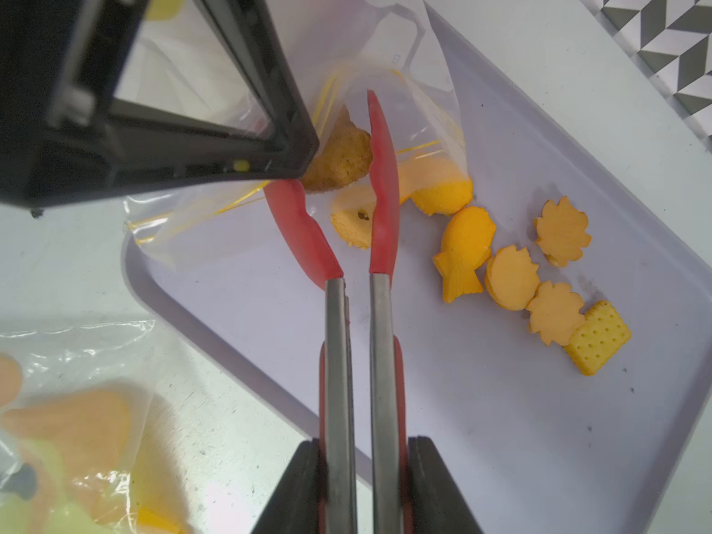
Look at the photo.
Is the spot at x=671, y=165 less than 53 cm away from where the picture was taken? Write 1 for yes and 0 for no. 1
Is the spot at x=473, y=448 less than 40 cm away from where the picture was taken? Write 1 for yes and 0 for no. 1
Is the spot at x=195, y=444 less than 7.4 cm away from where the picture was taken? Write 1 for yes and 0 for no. 0
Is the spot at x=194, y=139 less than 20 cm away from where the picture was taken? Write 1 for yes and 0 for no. 1
